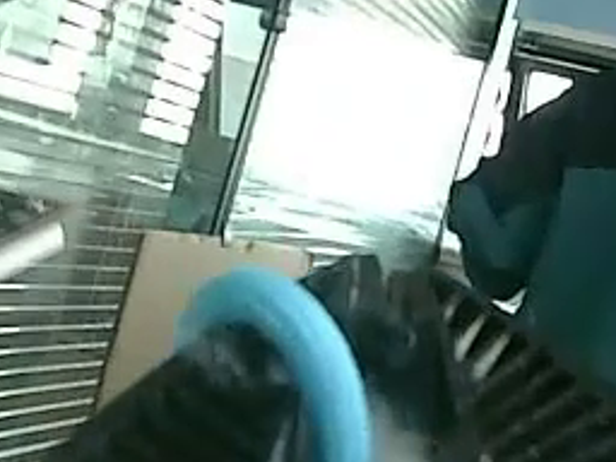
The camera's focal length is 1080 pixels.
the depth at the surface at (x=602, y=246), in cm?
I'd say 105.6 cm.
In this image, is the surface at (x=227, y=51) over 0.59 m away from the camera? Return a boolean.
true
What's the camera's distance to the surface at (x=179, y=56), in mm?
1283 mm.
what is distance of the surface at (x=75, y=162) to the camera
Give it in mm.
Looks like 1194 mm.
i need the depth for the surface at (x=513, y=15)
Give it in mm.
I'd estimate 2063 mm.
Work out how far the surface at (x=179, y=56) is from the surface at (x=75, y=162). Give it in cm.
Roughly 18.4 cm in a straight line.
